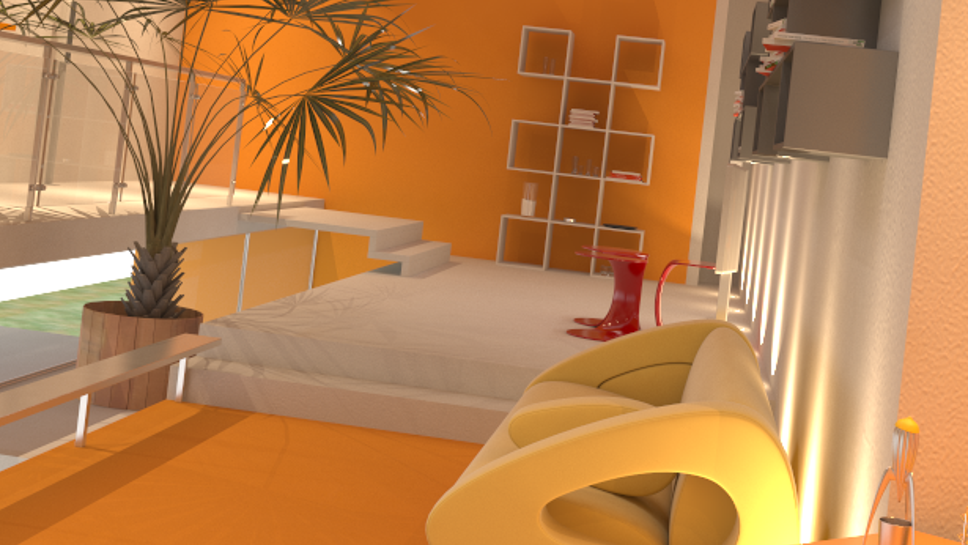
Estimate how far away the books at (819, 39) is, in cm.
368.4
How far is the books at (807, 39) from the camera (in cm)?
367.2
